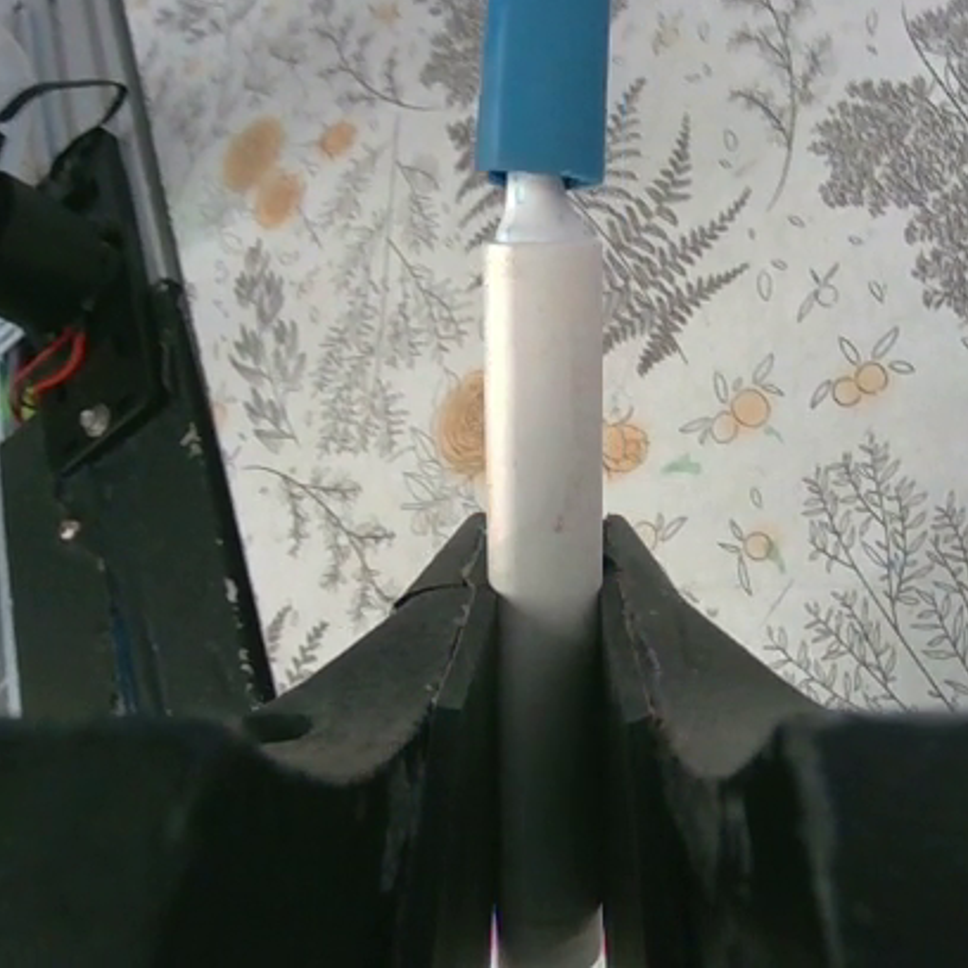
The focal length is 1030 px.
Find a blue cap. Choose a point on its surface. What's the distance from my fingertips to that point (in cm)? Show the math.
Where the fingertips would meet: at (550, 536), depth ≈ 14.9 cm
Blue cap: at (542, 107), depth ≈ 10.0 cm
Forward = object depth - fingertip depth = 10.0 - 14.9 = -4.9 cm
Right of the fingertips ≈ -0.1 cm
Down from the fingertips ≈ -4.8 cm
Straight-line distance = √(forward² + right² + down²) = √((-4.9)² + (-0.1)² + (-4.8)²) = 6.9 cm
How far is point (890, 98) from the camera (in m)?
0.33
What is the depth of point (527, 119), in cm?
10.0
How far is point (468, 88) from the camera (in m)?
0.43
